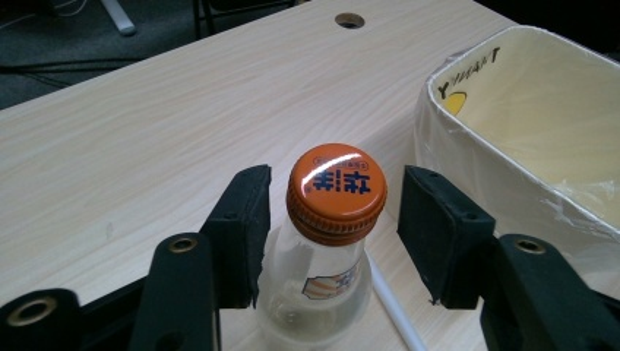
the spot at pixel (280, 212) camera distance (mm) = 309
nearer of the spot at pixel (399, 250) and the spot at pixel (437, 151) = spot at pixel (437, 151)
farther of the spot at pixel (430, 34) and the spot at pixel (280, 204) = spot at pixel (430, 34)
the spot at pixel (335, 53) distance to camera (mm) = 463
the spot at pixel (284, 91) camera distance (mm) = 409
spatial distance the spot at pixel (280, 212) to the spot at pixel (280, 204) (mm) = 10
